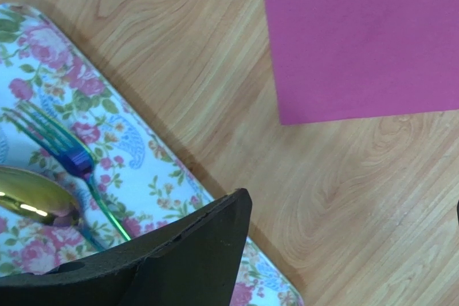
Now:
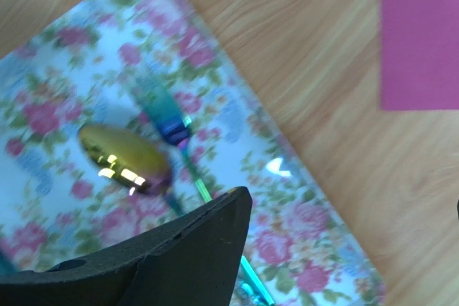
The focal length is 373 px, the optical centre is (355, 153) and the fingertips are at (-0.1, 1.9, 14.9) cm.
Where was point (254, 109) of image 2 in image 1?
[151, 135]
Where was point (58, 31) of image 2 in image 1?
out of view
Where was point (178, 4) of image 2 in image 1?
[58, 35]
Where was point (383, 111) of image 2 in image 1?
[284, 125]
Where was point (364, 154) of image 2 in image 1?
[270, 170]
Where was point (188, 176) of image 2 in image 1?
[97, 205]
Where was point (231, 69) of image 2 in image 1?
[120, 97]
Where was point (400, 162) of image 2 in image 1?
[309, 175]
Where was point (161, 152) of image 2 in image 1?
[66, 185]
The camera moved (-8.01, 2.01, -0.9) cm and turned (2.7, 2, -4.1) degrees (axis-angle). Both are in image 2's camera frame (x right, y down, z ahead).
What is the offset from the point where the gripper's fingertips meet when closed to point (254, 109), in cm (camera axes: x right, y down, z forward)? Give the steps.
Match in image 1: (151, 135)
Lens distortion: small
With the camera's turn undone = (151, 135) rotated by (-2.7, -2, 4.1) degrees = (135, 137)
Disparity in x = 135 − 254 = -119 px
Pixels from centre = 135 − 355 = -220 px
Depth = (focal length × move right − pixels from centre × move ahead) / disparity = (373 × (-8.01) − (-220) × (-0.9)) / (-119) = (-2987.73 − 198) / (-119) = -3185.73 / (-119) = 26.8 cm
Right of the camera = (x − centre x) × depth / focal length = (254 − 355) × 26.8 / 373 = -7.3 cm
Down from the camera = (y − centre y) × depth / focal length = (109 − 153) × 26.8 / 373 = -3.2 cm
Offset = (right, down, depth) − fingertips = (-7.3, -3.2, 26.8) − (-0.1, 1.9, 14.9) = (-7.2, -5.1, 11.9) cm
Would the fingertips close on that exact spot? no
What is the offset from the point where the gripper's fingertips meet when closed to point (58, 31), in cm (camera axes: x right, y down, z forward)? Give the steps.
Match in image 1: out of view, so can't triangulate
Depth ≈ 24.6 cm
Right of the camera ≈ -19.9 cm
Down from the camera ≈ -8.1 cm
Offset = (right, down, depth) − fingertips = (-19.9, -8.1, 24.6) − (-0.1, 1.9, 14.9) = (-19.8, -10.0, 9.7) cm
Would the fingertips close on that exact spot? no
